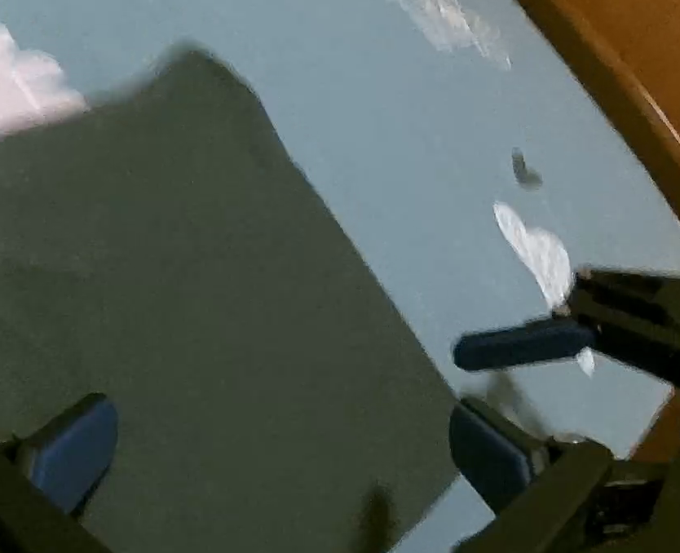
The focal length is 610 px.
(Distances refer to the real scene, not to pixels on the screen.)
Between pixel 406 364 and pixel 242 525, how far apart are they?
0.384 feet

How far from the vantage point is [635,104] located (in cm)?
80.8

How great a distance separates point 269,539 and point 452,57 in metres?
0.489

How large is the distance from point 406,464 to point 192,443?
0.096 metres

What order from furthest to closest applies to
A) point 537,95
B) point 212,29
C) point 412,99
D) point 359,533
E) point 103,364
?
point 537,95 → point 412,99 → point 212,29 → point 359,533 → point 103,364

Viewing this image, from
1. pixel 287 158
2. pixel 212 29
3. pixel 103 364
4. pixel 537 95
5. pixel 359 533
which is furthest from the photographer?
pixel 537 95

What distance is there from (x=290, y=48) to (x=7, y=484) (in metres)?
0.346

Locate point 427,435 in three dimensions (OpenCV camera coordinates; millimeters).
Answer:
(39, 70, 261)

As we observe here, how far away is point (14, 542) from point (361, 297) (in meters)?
0.221

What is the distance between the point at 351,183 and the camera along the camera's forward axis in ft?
1.092

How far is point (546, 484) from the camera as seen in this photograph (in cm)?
8.8

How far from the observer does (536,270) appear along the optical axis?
0.424 meters

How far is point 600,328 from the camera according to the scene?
0.754ft

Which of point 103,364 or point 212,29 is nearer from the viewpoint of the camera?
point 103,364

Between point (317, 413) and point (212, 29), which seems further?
point (212, 29)

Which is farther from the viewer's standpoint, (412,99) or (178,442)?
(412,99)

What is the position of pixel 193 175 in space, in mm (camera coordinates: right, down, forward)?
(-61, -42, 249)

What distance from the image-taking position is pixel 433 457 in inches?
10.13

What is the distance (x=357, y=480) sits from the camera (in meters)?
0.223

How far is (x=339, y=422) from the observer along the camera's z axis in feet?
0.762

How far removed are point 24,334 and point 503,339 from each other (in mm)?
180

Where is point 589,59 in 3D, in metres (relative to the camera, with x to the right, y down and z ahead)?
(0.389, -0.327, 0.841)

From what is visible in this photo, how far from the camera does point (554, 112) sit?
66.8 cm
